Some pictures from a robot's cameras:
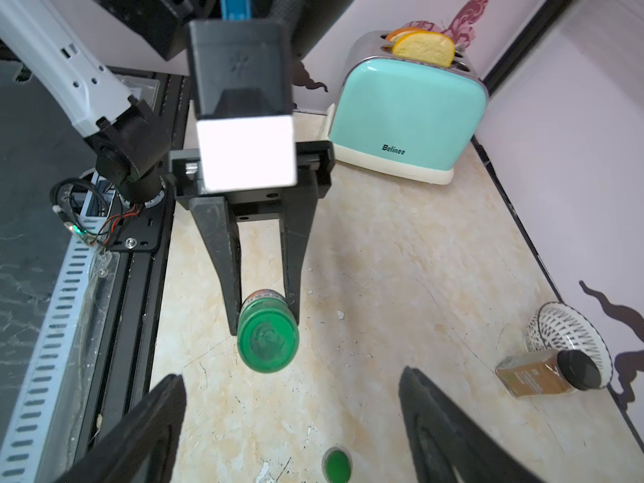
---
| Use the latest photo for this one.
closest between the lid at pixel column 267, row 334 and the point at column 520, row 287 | the lid at pixel column 267, row 334 |
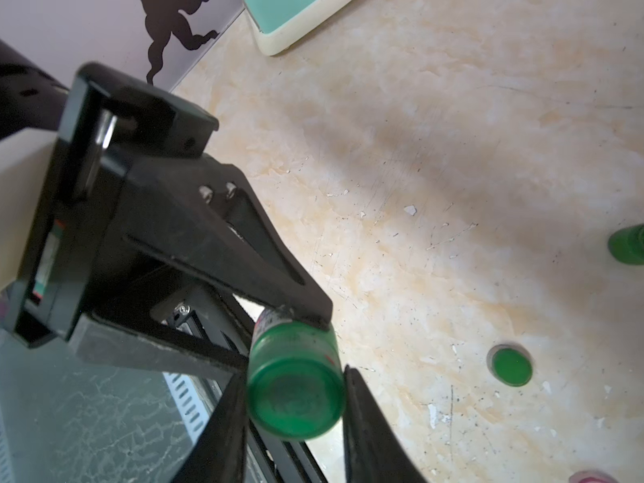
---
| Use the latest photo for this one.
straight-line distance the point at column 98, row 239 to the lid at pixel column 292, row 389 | 7.5 centimetres |
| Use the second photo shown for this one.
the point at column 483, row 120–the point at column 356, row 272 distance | 22.1 centimetres |
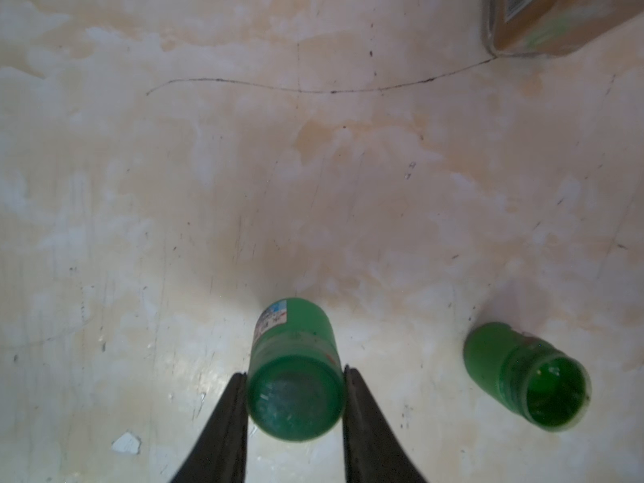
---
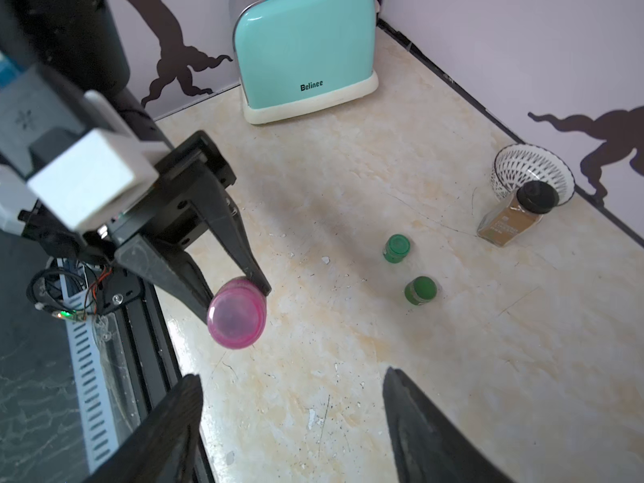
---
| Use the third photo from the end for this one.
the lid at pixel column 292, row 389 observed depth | 8.7 centimetres |
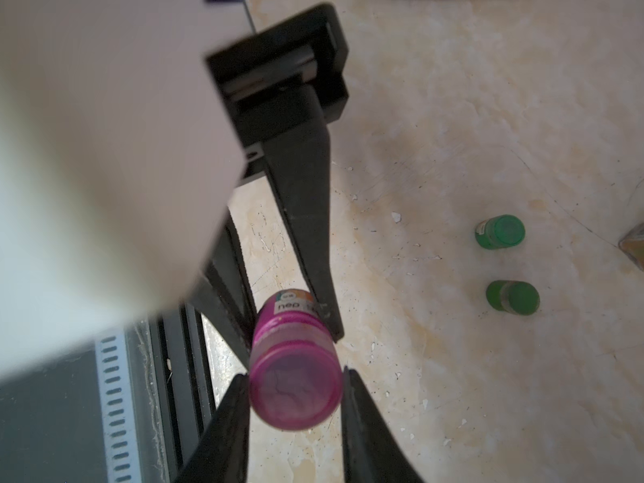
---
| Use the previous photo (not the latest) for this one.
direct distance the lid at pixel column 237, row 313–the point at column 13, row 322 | 48.2 centimetres |
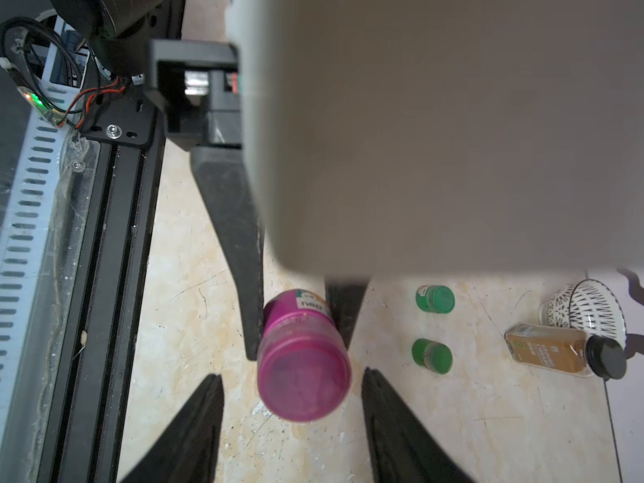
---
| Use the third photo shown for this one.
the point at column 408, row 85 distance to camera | 13.4 centimetres |
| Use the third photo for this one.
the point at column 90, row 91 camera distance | 10.8 centimetres |
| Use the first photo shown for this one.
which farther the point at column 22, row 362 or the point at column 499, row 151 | the point at column 499, row 151 |
